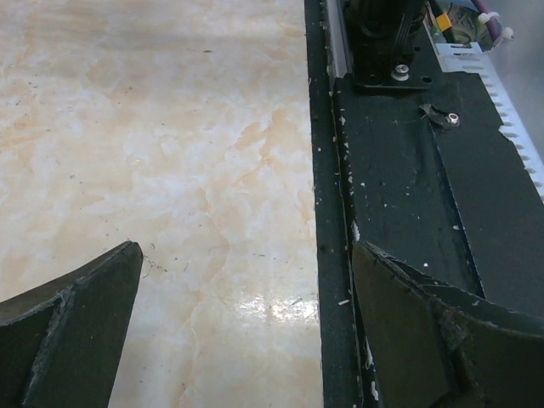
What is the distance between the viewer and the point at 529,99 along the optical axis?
29.1cm

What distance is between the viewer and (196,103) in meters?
0.274

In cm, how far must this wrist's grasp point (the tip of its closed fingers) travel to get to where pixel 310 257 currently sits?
6.9

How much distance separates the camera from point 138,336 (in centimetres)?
17.7

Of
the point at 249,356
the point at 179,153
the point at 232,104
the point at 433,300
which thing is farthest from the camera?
the point at 232,104

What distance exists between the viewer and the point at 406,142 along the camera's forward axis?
10.17 inches

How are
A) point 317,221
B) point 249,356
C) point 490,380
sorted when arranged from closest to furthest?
point 490,380
point 249,356
point 317,221

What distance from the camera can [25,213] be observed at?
21.1 cm

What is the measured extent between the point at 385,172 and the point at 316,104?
81mm

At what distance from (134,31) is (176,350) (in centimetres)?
28.4

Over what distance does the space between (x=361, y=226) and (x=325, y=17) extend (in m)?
0.240

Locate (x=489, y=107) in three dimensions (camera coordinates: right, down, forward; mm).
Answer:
(158, -71, 279)

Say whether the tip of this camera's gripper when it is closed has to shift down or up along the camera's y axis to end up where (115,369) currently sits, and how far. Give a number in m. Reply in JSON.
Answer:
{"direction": "down", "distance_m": 0.036}

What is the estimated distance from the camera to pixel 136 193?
0.738ft

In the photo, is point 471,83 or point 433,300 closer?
point 433,300

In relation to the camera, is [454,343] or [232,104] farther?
[232,104]

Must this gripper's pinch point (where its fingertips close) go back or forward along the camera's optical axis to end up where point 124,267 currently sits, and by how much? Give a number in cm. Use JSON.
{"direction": "back", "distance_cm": 2.3}

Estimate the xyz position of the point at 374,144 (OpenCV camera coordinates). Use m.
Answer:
(0.069, -0.040, 0.256)

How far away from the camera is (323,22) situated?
35.1 centimetres

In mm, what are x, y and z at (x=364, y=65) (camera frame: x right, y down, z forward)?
(72, -109, 293)

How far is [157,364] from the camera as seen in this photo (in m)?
0.171

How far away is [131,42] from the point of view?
1.029 feet

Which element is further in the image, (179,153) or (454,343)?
(179,153)

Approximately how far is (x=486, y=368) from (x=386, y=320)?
47 mm

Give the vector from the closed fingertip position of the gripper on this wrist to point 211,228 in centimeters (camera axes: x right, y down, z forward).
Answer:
(-2.5, -0.5, 6.5)

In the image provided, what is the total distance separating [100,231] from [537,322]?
0.663 ft

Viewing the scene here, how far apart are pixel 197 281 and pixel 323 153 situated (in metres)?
0.126
